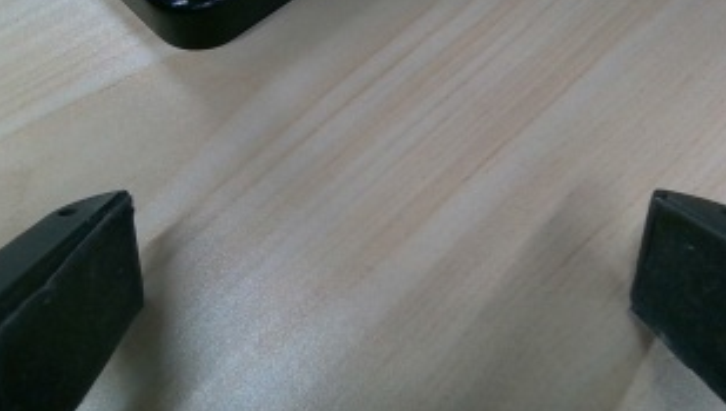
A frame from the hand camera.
1. What's the depth to the spot at pixel (365, 393) in centimetres? Just the number.
9.2
2. Give me the depth of the spot at pixel (205, 137). Report lengths in centimetres. Just the number.
11.0
3. If I'm looking through this camera, how far away is the spot at pixel (626, 388) in centimetres? Just the number.
9.5
4. Does the gap between the lens and the spot at pixel (633, 1) exceed 6 centimeters? True or false?
True.
